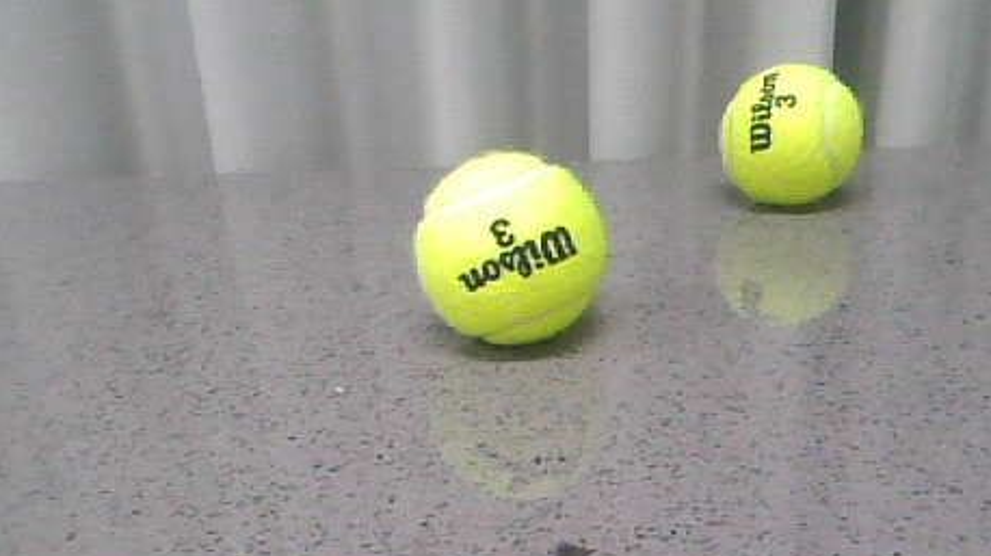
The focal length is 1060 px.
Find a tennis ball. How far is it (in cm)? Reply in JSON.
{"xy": [511, 230], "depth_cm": 35.6}
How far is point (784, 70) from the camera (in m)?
0.52
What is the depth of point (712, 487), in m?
0.29
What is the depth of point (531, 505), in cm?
28.9
